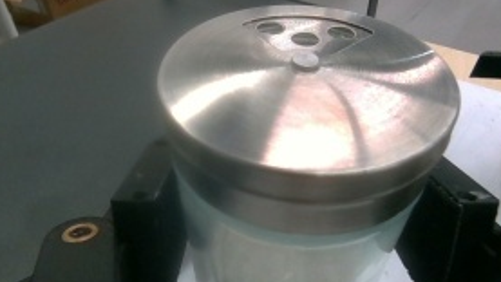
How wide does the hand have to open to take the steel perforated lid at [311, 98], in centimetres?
About 4 cm.
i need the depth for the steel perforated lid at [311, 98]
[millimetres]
About 51 mm.
